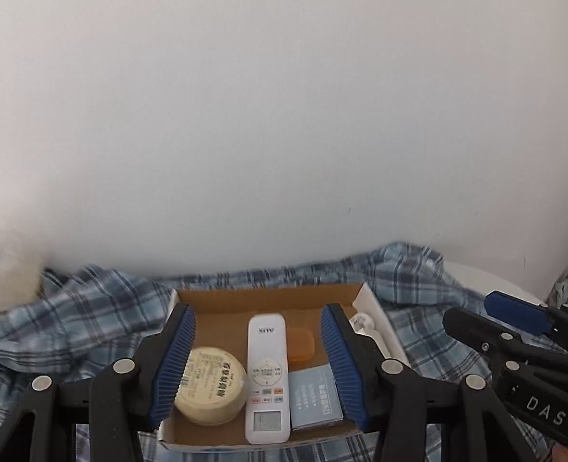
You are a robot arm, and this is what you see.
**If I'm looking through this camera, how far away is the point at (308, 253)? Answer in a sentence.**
Seen from the camera, the point at (308, 253) lies at a depth of 0.445 metres.

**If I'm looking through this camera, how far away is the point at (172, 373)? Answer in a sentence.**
Seen from the camera, the point at (172, 373) lies at a depth of 0.081 metres.

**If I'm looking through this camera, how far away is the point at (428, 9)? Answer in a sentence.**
Seen from the camera, the point at (428, 9) lies at a depth of 0.279 metres.

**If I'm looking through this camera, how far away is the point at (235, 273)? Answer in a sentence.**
Seen from the camera, the point at (235, 273) lies at a depth of 0.421 metres.

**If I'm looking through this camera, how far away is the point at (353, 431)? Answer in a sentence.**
Seen from the camera, the point at (353, 431) lies at a depth of 0.213 metres.

